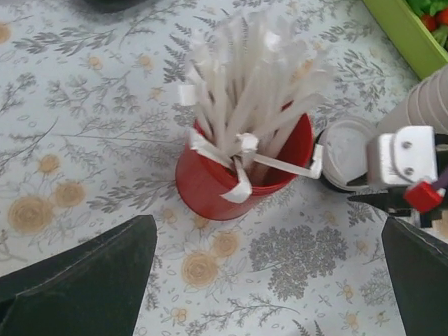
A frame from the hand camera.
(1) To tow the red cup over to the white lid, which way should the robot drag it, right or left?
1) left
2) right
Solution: 2)
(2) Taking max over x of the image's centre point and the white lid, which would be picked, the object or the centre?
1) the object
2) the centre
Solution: 1)
